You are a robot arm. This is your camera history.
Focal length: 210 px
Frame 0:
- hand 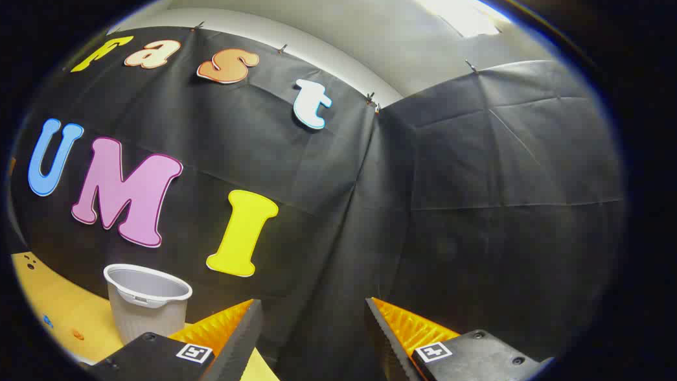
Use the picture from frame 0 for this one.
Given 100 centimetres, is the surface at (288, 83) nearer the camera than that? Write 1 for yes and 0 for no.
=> 1
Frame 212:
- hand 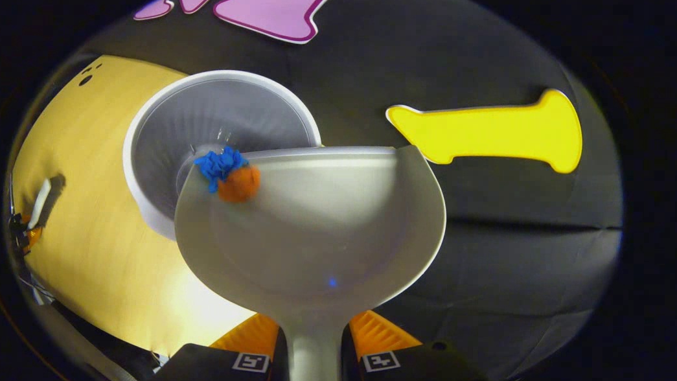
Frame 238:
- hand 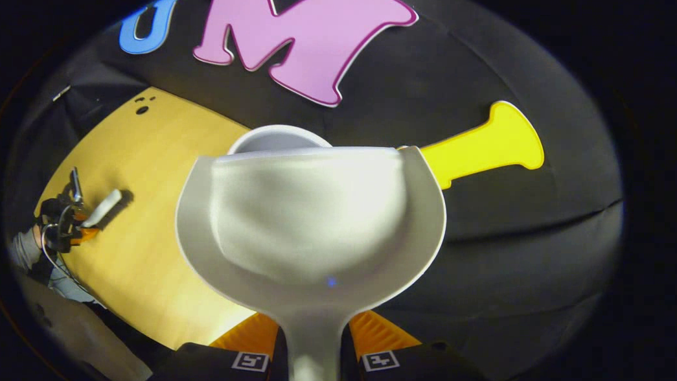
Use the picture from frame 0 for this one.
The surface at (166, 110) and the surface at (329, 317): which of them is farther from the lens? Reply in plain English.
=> It's the surface at (329, 317).
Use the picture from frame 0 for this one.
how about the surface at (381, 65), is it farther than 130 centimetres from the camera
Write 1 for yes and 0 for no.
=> 1
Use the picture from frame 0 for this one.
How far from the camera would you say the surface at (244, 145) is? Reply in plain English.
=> Roughly 64.4 centimetres from the viewpoint.
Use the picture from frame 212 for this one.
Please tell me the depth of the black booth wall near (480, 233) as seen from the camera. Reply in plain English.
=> The black booth wall near (480, 233) sits about 49.9 centimetres away.
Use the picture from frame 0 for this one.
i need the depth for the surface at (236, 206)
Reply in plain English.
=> Looks like 60.0 centimetres.
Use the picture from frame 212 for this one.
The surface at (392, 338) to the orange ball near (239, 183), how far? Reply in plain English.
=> The distance is about 17.6 centimetres.
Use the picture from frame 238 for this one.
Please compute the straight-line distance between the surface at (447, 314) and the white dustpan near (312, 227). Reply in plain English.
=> About 66.3 centimetres.
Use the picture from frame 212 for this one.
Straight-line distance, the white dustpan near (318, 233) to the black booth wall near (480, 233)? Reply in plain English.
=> Straight line: 55.9 centimetres.
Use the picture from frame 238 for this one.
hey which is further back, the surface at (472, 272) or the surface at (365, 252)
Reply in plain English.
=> the surface at (472, 272)
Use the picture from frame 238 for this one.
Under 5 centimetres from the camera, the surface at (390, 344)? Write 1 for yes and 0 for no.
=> 0
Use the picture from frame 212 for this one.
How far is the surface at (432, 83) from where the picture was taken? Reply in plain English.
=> About 22.4 centimetres from the camera.
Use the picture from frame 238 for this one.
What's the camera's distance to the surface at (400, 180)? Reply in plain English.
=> Maybe 19.2 centimetres.
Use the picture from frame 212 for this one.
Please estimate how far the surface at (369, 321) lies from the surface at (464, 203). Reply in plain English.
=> About 45.8 centimetres.
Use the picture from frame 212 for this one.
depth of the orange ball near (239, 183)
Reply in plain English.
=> Looks like 16.8 centimetres.
